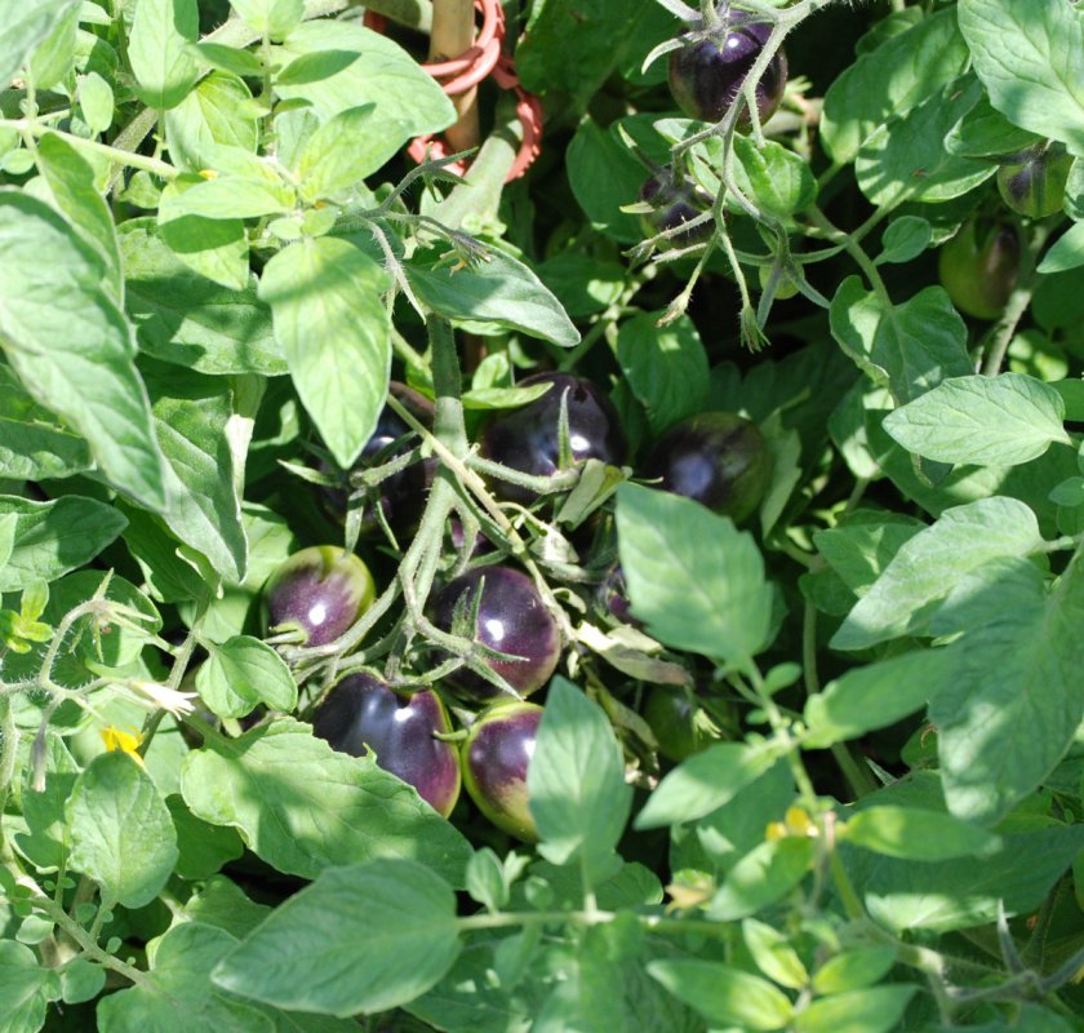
At full length, the unripe tomato at pixel column 394, row 734 measures close to 1.7 inches.
Measured across, the green tomato at pixel column 981, row 266 comes to 1.3 inches.
The longest visible dimension of the green leaf at pixel column 315, row 803 is 3.2 inches.
End to end, the dark purple tomato at pixel column 395, row 486 spans about 1.8 inches.
Looking through the camera, the green leaf at pixel column 315, row 803 is about 19.8 inches away.
The distance from the green tomato at pixel column 981, row 266 to the green leaf at pixel column 315, row 803 is 11.2 inches.
